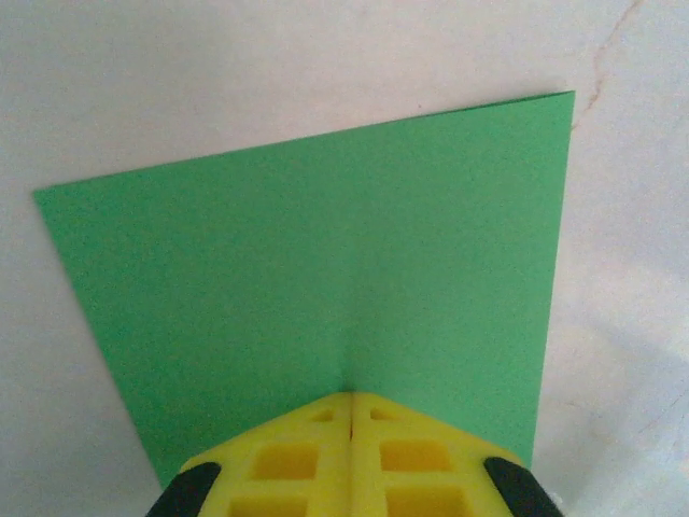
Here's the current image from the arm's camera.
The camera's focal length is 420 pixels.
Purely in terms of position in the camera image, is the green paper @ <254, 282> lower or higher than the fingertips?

higher

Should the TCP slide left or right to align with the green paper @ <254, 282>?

left

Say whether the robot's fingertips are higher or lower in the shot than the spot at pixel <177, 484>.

higher

